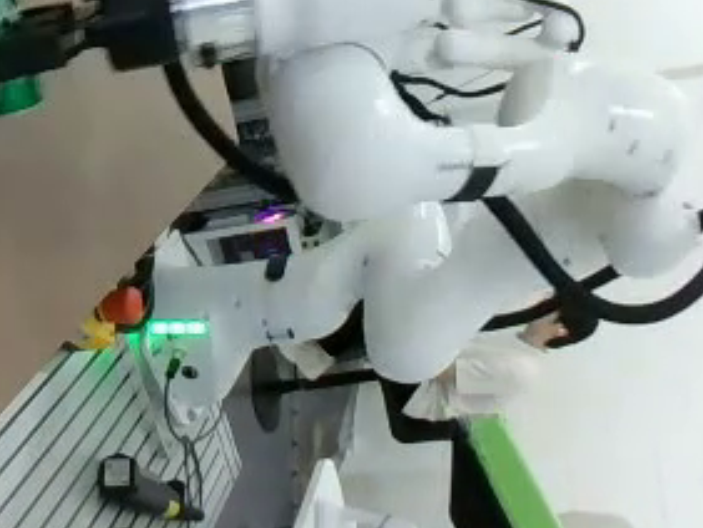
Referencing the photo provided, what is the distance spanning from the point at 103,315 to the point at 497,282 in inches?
17.52

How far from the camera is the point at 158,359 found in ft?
3.78

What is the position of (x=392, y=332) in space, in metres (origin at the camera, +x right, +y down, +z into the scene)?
(0.051, 0.082, 1.079)

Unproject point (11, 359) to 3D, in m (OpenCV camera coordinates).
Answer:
(-0.265, 0.078, 0.668)

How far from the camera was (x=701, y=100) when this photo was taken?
4.57 m

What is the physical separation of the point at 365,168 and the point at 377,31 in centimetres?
9.3

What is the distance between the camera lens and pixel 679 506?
10.772ft

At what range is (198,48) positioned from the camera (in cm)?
56.4

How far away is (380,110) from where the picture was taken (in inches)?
23.58

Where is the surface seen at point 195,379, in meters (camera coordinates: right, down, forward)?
(-0.209, 0.159, 1.203)

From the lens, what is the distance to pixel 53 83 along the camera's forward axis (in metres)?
0.78

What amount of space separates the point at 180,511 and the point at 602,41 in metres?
4.10

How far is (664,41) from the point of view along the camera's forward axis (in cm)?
452.8

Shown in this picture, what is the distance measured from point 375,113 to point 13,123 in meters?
0.31

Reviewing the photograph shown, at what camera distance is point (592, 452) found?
3.84 meters

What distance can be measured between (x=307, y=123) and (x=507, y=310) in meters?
0.52

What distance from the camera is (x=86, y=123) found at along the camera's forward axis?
32.68 inches
